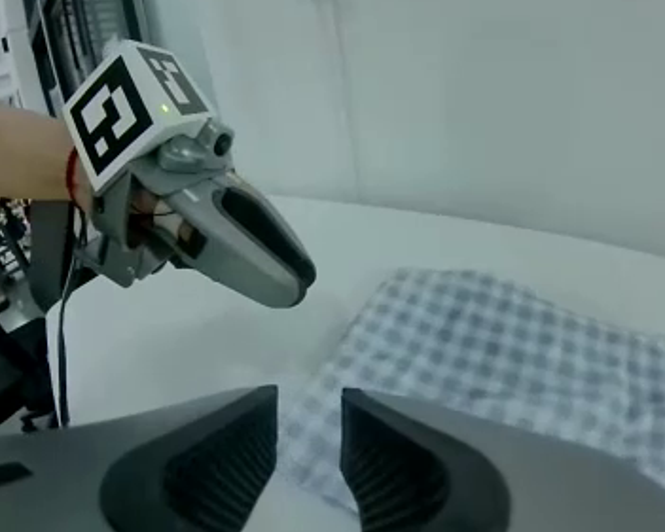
**I want to know how far the spot at [419, 23] is from the camera. Measure in m. Use a full sentence.**
Looking through the camera, the spot at [419, 23] is about 0.395 metres away.

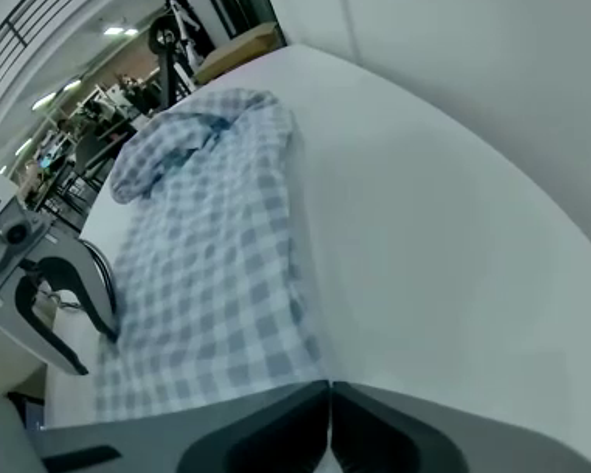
**I want to know how far the spot at [324, 207] is from the camera. Measure in m. Use a full sentence.**
Looking through the camera, the spot at [324, 207] is about 0.175 metres away.

